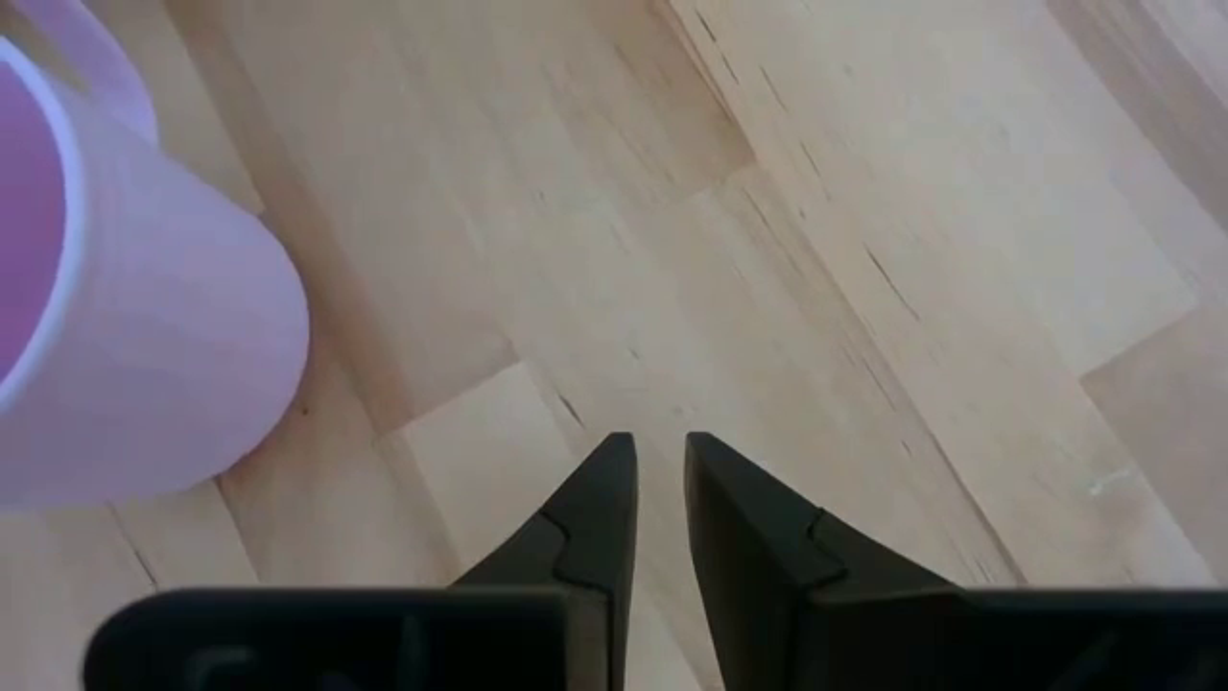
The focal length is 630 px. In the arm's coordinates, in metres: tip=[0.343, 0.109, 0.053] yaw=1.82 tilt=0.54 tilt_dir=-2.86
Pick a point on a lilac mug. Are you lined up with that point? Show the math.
Lilac mug: pixel (116, 329)
Going straight down, the gripper lands at: (650, 459)
Gap right in the image ≈ -0.092 m
Gap up in the image ≈ 0.020 m
Image right, in the arm's axes = (cos(yaw), sin(yaw)) = (cos(1.82), sin(1.82)) = (-0.247, 0.969)
Image up, in the arm's axes = (-sin(yaw), cos(yaw)) = (-0.969, -0.247)
Move = gap right * image right + gap up * image up = -0.092 * (-0.247, 0.969) + 0.020 * (-0.969, -0.247) = (0.003, -0.094) m
Goal = tip + move = (0.343, 0.109) + (0.003, -0.094) = (0.346, 0.015) m
Distance to move = sqrt(0.003^2 + (-0.094)^2) = 0.094 m
Lined up (within 0.02 m)? 0.094 >= 0.02, so no
